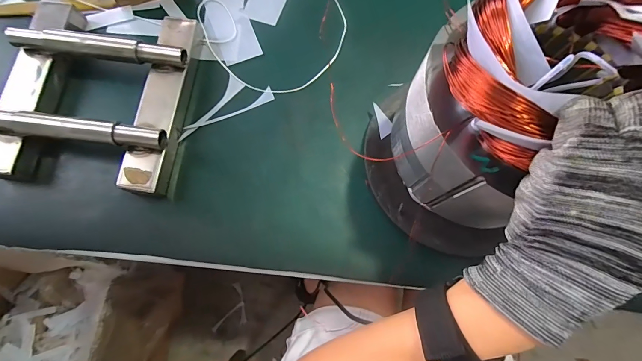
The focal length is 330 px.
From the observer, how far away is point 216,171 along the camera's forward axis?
0.35 metres

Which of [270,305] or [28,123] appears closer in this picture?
[28,123]

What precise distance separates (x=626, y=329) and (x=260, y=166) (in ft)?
3.94

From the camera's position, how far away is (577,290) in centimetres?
17.0

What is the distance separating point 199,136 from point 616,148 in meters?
0.34

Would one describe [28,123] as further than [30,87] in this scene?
No

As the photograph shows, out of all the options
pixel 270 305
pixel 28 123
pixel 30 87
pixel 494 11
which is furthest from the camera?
pixel 270 305

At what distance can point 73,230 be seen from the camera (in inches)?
13.51

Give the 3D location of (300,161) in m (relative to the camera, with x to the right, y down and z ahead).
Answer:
(-0.023, -0.021, 0.362)

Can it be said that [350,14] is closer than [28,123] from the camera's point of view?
No

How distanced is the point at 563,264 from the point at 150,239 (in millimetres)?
337

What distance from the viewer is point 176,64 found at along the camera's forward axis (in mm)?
338

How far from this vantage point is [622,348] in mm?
945

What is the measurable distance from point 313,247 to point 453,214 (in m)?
0.14

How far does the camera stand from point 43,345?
71.0cm

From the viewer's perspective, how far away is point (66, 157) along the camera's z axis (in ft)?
1.15

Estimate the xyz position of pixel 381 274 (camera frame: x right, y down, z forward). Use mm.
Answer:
(59, 91, 326)

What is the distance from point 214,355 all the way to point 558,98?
1.04 m

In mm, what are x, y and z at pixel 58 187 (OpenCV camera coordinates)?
(-279, 8, 353)

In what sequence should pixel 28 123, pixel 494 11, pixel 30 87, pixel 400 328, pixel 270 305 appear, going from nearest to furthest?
pixel 494 11
pixel 400 328
pixel 28 123
pixel 30 87
pixel 270 305

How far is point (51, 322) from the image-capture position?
0.75 m

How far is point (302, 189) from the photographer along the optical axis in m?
0.36

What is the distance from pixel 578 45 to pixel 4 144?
0.50 metres
